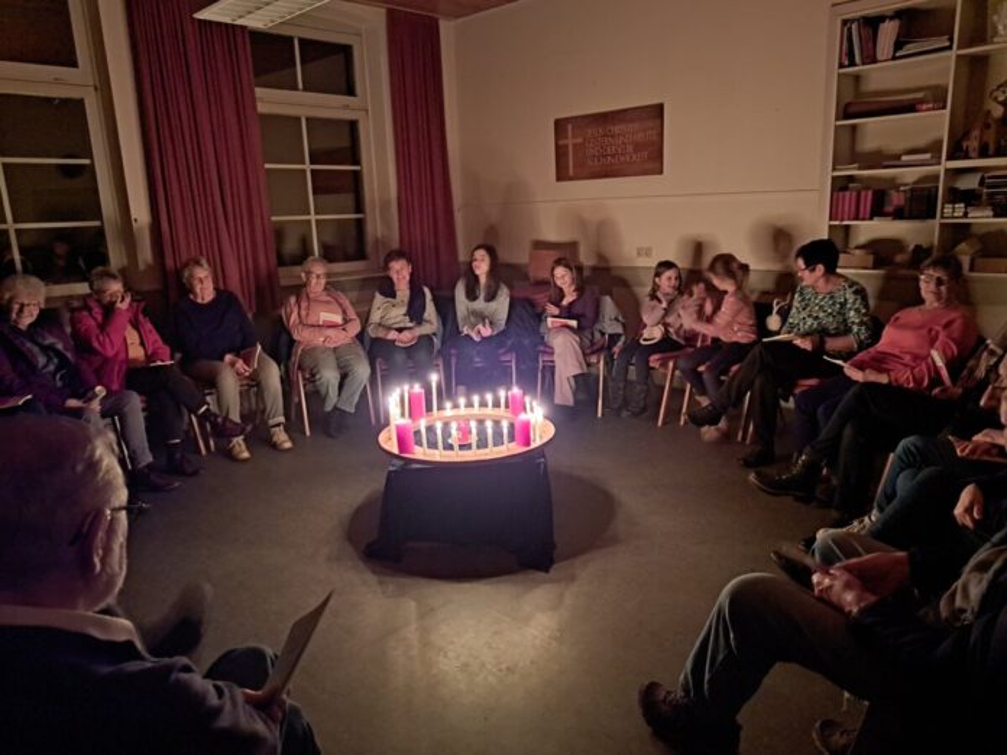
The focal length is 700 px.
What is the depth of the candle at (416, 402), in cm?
348.0
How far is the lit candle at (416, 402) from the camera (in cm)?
348.0
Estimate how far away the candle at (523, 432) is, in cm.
301.9
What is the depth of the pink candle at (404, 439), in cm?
300.5
